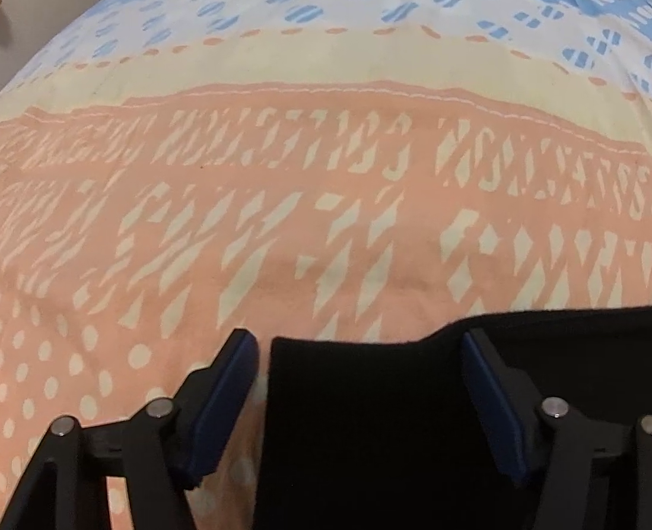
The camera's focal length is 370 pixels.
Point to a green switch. No green switch in view, so I can't say.
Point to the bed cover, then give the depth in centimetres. (366,132), 16.8 centimeters
